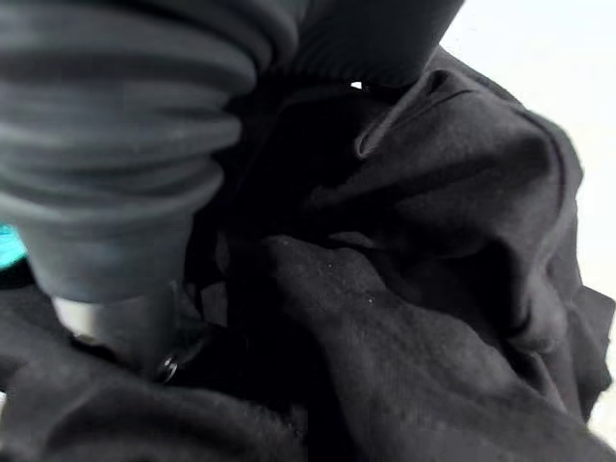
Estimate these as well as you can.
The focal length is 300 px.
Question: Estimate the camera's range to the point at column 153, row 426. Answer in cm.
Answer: 7.1 centimetres

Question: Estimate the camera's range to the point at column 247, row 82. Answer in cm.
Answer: 6.9 centimetres

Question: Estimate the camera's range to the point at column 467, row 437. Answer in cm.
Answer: 6.9 centimetres

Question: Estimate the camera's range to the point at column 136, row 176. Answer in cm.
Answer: 6.6 centimetres

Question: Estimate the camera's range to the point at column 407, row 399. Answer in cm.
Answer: 7.3 centimetres

